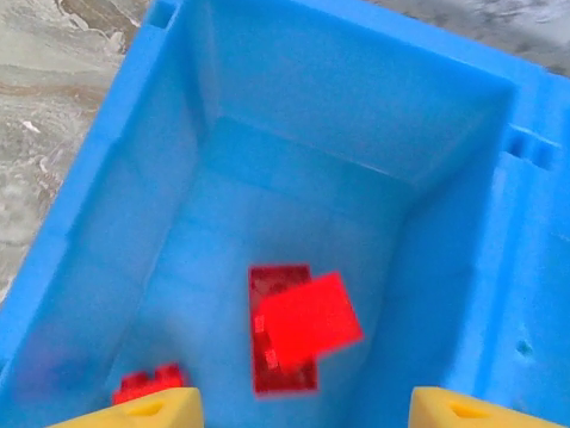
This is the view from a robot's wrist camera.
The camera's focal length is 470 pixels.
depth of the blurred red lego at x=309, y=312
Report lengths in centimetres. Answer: 20.5 cm or so.
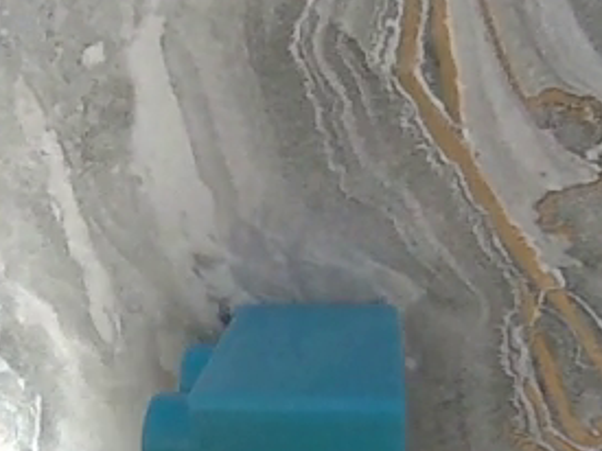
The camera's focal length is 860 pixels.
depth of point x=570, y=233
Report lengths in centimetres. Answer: 10.5 cm or so.
